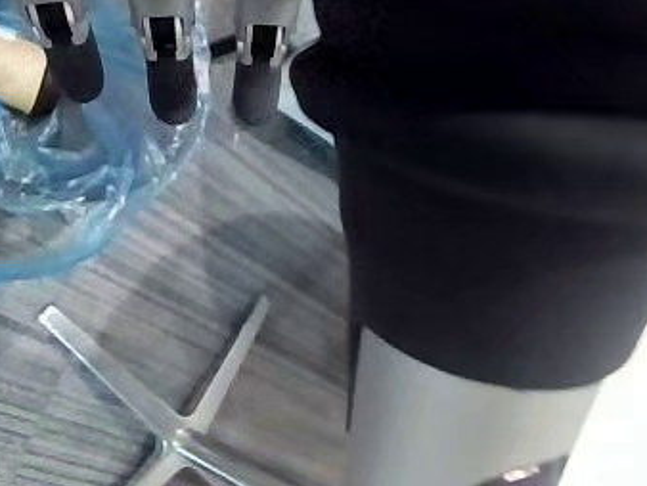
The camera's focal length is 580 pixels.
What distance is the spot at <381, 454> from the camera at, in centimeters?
about 7.4 centimeters
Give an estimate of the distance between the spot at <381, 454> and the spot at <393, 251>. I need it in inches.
about 1.1 inches
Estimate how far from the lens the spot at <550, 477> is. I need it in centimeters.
about 7.8 centimeters
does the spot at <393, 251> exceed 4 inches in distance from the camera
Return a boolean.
false
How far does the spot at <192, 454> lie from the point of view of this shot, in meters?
about 0.713 meters
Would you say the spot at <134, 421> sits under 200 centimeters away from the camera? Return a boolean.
true
